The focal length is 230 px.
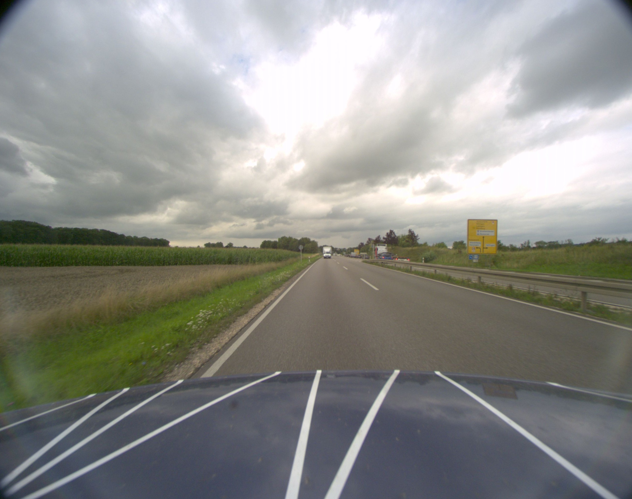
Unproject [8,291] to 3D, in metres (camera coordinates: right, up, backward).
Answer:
(-11.27, -1.53, -8.61)

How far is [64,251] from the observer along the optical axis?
24.9 metres

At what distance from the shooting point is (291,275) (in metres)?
16.1

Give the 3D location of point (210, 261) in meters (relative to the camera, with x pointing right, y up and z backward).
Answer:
(-11.73, -1.32, -25.92)

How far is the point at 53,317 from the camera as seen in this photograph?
501 centimetres

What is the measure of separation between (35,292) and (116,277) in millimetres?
5114

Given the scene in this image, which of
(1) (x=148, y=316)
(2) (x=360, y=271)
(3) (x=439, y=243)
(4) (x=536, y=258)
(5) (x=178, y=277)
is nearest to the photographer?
(1) (x=148, y=316)

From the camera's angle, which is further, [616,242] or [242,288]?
[616,242]

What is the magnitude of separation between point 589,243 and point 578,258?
6.22 metres

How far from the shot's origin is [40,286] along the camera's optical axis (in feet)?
33.2

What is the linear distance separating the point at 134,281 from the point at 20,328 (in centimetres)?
736

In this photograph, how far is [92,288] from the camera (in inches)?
352

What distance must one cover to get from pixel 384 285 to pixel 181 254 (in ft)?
76.0

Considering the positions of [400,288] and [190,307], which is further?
[400,288]

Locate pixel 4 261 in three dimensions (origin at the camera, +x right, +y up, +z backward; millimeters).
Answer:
(-30267, -1215, -22943)

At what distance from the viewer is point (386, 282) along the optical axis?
12246 mm

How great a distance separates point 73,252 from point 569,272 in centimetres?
4936

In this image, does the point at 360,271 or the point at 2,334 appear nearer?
the point at 2,334

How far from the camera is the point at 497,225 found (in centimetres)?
2801

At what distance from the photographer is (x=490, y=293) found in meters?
8.91

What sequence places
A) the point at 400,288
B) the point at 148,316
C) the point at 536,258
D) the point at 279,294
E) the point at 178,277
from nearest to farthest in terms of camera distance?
1. the point at 148,316
2. the point at 279,294
3. the point at 400,288
4. the point at 178,277
5. the point at 536,258

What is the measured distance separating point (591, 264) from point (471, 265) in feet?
38.2

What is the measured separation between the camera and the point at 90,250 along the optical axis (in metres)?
26.0
